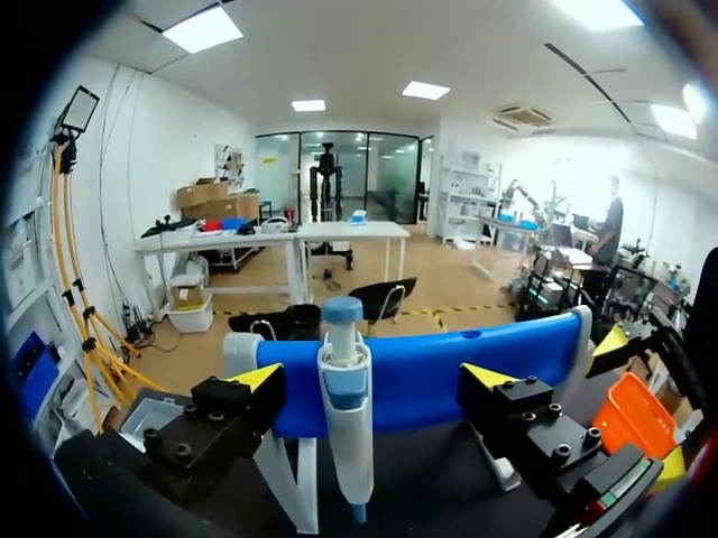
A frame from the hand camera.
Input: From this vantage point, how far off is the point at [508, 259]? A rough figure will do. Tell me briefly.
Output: 3.7 m or so.
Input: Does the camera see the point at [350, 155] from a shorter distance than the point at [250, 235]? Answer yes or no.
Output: No.
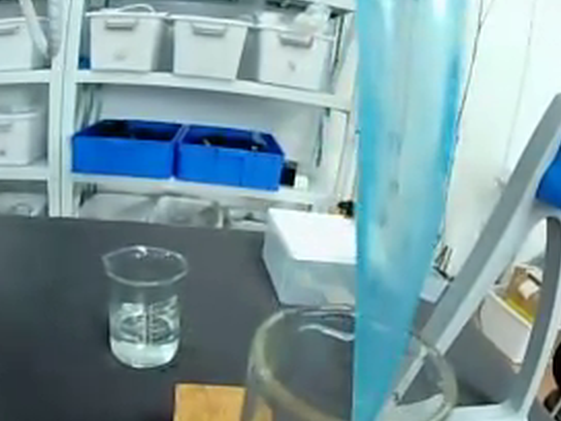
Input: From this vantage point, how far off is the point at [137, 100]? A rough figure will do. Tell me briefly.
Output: 2.1 m or so.
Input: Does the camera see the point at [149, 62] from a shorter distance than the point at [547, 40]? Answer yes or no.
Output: Yes.
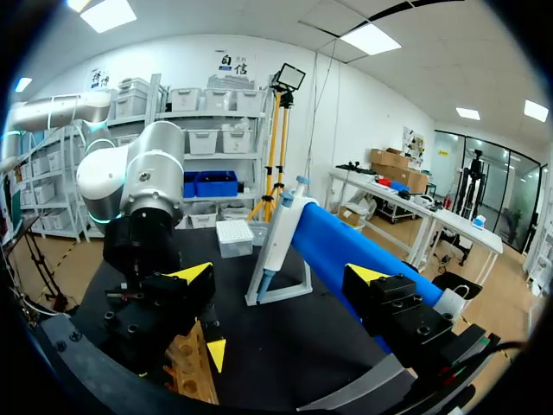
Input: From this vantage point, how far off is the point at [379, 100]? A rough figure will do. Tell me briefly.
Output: 2.7 m or so.
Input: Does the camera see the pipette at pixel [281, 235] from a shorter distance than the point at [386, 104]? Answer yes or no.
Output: Yes.
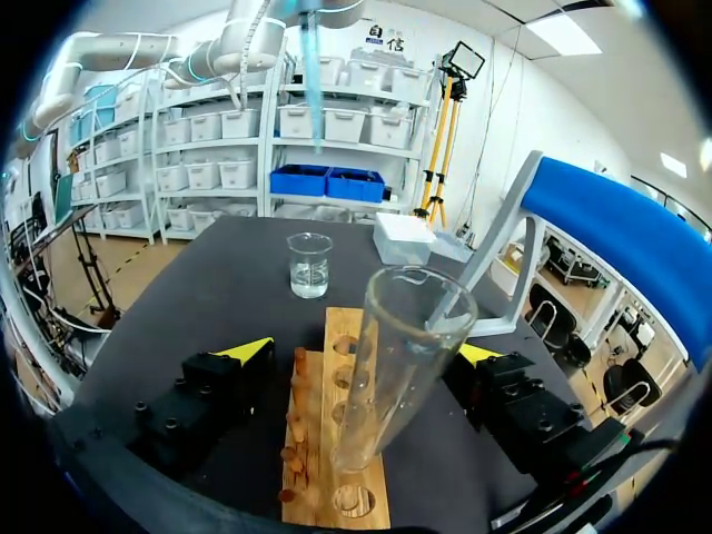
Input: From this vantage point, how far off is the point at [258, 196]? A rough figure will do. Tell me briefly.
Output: 1.7 m or so.
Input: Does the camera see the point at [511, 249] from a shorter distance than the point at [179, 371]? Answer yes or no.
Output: No.
